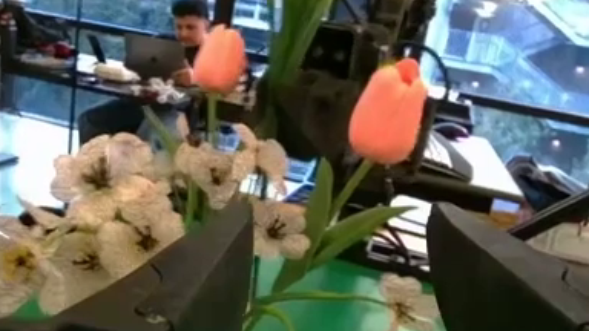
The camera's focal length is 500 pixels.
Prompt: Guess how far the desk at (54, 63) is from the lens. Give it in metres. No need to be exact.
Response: 2.3

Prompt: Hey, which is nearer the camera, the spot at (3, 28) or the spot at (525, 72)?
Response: spot at (3, 28)

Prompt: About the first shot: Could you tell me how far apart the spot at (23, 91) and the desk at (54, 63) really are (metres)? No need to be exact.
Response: 1.6

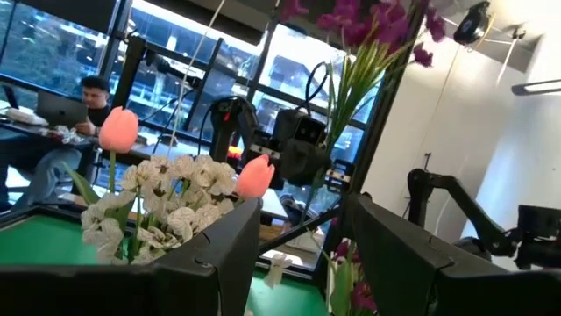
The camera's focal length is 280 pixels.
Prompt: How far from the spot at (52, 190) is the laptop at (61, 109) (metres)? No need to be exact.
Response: 0.6

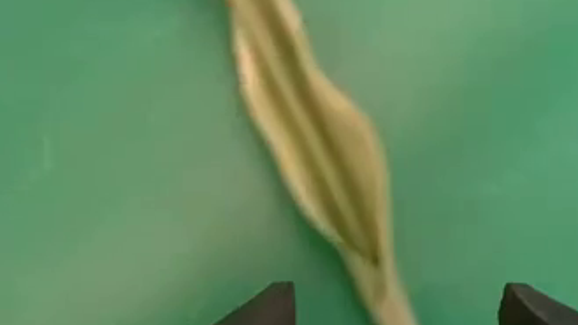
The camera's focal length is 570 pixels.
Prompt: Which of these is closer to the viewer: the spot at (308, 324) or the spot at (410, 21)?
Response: spot at (308, 324)

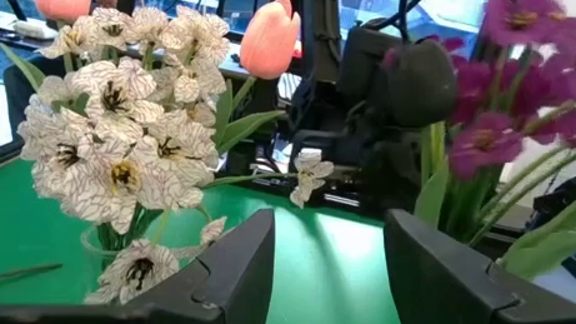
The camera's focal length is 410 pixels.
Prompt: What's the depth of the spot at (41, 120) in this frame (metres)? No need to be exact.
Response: 0.2

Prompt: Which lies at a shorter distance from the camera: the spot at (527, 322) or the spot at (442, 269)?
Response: spot at (527, 322)

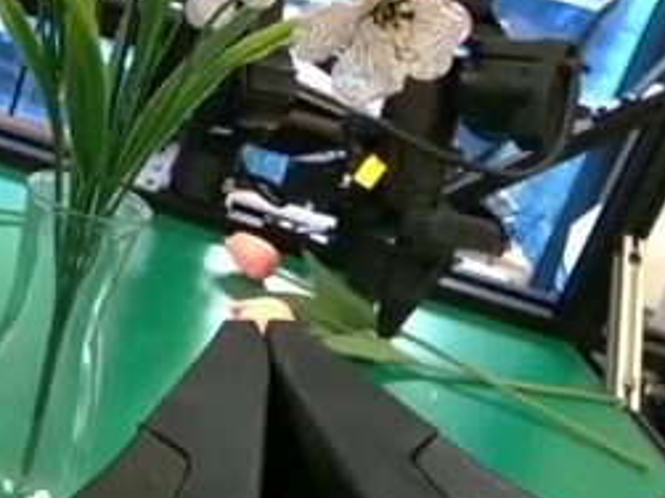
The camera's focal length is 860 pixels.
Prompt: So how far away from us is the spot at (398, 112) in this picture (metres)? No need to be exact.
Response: 0.6

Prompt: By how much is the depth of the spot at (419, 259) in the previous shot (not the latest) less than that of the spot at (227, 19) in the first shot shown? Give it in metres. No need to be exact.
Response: 1.1

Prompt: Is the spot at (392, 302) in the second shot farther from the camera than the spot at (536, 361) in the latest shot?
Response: No

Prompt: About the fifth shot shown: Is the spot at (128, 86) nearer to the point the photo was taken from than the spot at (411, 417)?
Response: No

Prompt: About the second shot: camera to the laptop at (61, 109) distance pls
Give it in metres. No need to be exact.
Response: 2.0

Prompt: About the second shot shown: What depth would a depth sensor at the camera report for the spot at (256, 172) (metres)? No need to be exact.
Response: 0.3

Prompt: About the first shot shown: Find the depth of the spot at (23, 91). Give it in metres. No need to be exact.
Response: 3.6

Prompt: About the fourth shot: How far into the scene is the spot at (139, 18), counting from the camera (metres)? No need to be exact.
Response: 0.2

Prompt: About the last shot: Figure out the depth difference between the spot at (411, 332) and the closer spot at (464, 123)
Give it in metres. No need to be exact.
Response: 0.1

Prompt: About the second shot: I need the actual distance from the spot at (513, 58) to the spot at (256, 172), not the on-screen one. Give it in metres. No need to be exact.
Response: 4.0

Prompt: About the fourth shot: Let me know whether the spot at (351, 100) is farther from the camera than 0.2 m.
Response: Yes

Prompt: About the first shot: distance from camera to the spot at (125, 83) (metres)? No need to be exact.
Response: 2.3

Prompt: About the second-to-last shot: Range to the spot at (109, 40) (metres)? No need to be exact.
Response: 0.2

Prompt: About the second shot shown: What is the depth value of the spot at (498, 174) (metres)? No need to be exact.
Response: 3.0

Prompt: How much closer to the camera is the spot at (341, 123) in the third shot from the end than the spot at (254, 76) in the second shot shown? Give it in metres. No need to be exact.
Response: 3.2

